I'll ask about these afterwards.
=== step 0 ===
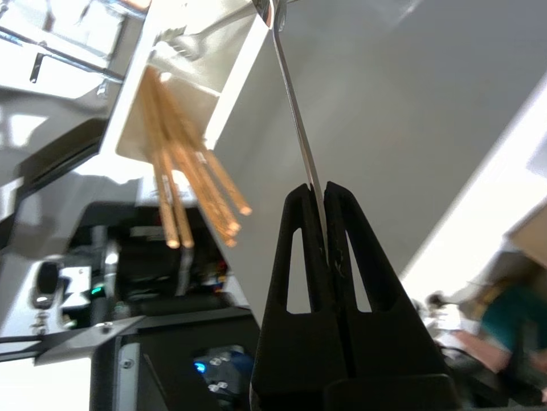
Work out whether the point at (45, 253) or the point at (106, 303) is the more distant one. the point at (106, 303)
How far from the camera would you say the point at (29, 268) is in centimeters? ~61.6 cm
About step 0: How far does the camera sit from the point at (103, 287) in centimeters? ~71.2 cm
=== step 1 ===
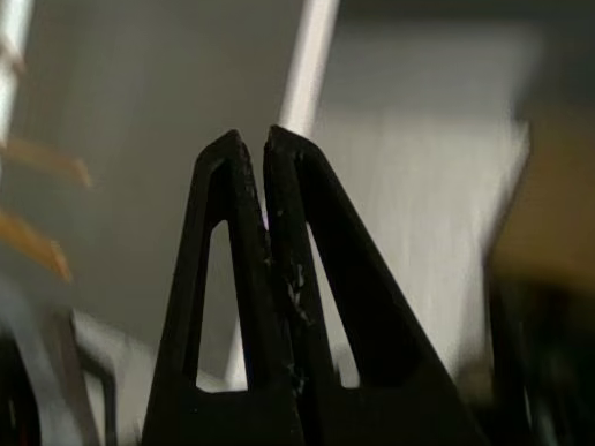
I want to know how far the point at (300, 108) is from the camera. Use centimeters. ~37.2 cm
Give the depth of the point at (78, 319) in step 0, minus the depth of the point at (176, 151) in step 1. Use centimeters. 30.1 cm
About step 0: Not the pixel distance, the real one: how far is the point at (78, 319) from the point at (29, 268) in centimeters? ~15.3 cm
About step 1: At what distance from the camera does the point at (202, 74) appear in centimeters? ~40.8 cm
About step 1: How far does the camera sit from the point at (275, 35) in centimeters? ~38.2 cm
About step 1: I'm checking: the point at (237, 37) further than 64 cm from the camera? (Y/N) N
